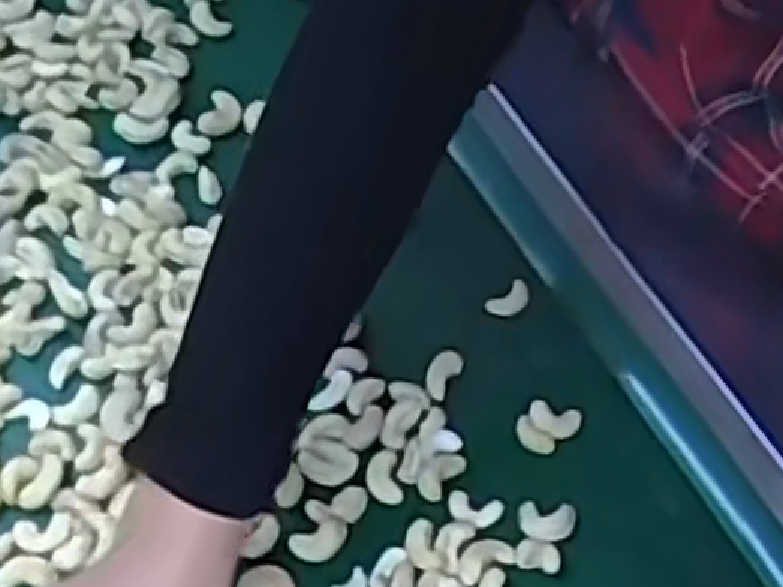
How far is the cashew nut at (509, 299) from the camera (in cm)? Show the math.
Endpoints: (488, 314), (527, 284)
Physical span ≈ 2.5 cm
Apparent span = √((527 - 488)² + (314 - 284)²) = 49 px
Focal length ≈ 1150 px
Distance = focal length × physical span / apparent span = 1150 × 2.5 / 49 = 58.7 cm
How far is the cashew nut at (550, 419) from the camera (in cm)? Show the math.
Endpoints: (528, 411), (581, 426)
Physical span ≈ 2.6 cm
Apparent span = √((581 - 528)² + (426 - 411)²) = 55 px
Distance = focal length × physical span / apparent span = 1150 × 2.6 / 55 = 54.4 cm
